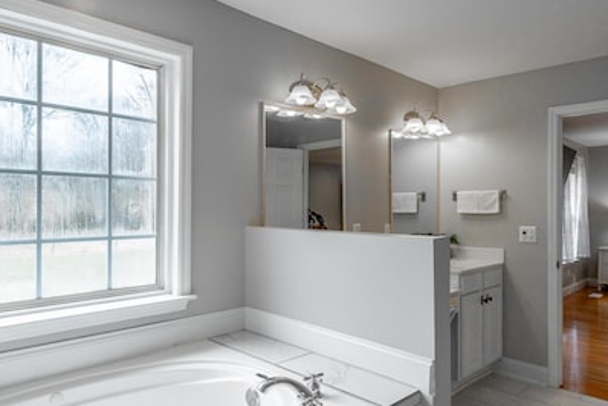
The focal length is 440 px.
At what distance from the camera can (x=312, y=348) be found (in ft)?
6.89

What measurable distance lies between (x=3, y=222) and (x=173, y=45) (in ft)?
3.64

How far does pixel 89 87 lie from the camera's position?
199 centimetres

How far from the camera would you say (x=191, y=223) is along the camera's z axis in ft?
7.24

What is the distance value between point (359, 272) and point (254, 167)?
0.93 metres

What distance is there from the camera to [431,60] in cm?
326

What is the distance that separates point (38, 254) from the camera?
1.80 meters

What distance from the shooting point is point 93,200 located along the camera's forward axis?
1.98 metres

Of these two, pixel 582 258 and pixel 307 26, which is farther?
pixel 582 258

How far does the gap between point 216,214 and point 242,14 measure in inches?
44.1

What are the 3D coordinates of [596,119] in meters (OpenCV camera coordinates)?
(3.30, -0.93, 5.23)

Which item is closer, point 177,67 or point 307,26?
point 177,67

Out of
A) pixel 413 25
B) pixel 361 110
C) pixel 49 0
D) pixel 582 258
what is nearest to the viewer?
pixel 49 0

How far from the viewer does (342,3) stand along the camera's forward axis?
2.37 m

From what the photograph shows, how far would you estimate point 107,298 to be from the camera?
2.00 metres

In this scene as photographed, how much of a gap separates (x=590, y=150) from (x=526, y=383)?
5.62 meters

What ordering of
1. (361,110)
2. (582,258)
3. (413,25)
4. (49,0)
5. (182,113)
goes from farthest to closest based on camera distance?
1. (582,258)
2. (361,110)
3. (413,25)
4. (182,113)
5. (49,0)

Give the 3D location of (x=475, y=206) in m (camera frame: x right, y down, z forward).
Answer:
(1.39, 0.04, 3.68)

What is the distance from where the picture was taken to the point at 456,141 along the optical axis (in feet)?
12.7

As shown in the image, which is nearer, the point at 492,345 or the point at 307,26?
the point at 307,26

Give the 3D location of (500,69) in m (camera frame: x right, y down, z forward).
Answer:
(1.48, -1.01, 3.47)

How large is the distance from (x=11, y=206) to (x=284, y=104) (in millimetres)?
1534

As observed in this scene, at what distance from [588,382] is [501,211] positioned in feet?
4.63
